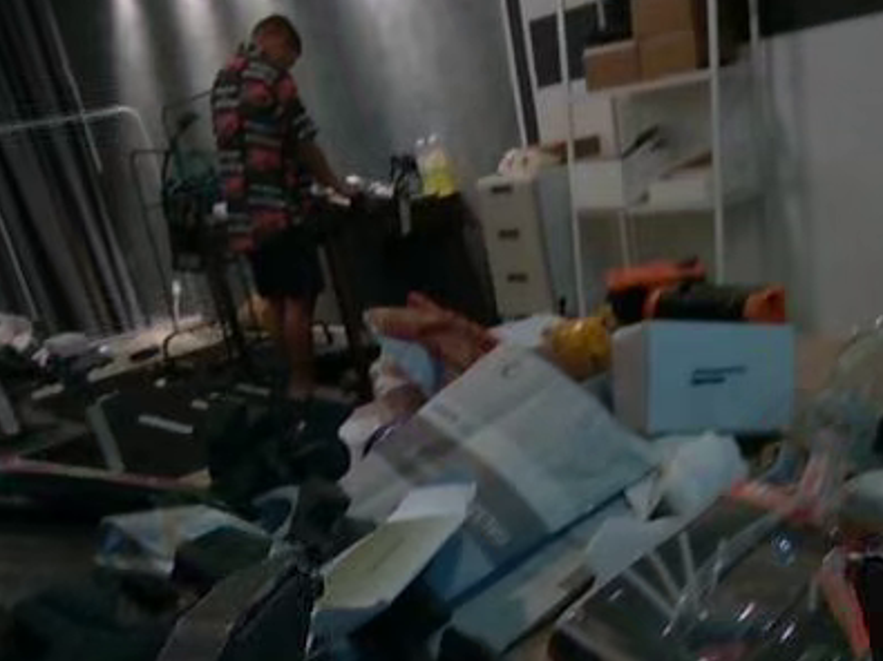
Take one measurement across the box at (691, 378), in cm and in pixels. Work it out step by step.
Actual span: about 11.6 cm
Opposite edges: (613, 378), (794, 378)
Span in the image = 794 - 613 = 181 px
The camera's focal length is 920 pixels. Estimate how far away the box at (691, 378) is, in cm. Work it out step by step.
Distance from the camera = focal length * actual span / span in the image = 920 * 11.6 / 181 = 59.0 cm
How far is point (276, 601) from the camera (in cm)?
9.3
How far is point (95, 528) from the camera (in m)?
0.480
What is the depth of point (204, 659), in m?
0.079
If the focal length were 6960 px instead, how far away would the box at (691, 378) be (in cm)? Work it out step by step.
Distance from the camera = focal length * actual span / span in the image = 6960 * 11.6 / 181 = 446.1 cm
